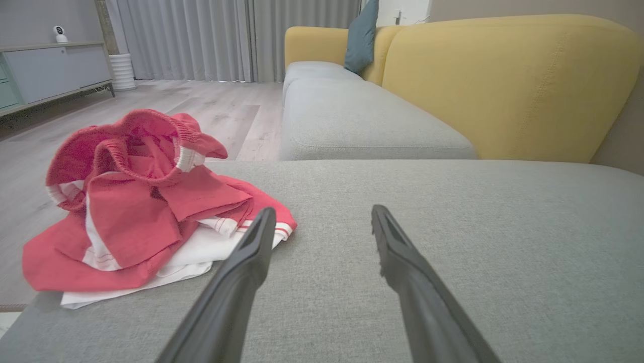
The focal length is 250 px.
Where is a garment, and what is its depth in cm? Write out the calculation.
Location: (141, 201)
Opposite edges: (115, 122), (171, 282)
Size in the image = sqrt((171 - 115)**2 + (282 - 122)**2) = 170 px
Actual size ~ 15.5 cm
Depth = focal length * actual size / size in the image = 250 * 15.5 / 170 = 22.8 cm
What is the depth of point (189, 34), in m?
3.15
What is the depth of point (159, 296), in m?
0.21
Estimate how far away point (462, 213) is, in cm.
32.1
